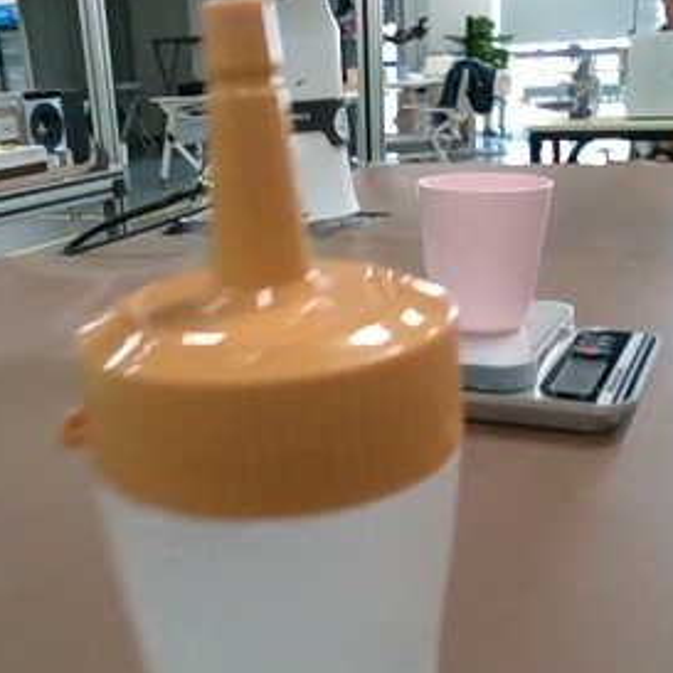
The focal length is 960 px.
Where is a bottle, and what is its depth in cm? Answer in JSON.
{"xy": [277, 607], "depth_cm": 11.9}
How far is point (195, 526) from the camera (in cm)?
11.5
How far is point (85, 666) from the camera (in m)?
0.32
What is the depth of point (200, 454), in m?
0.11
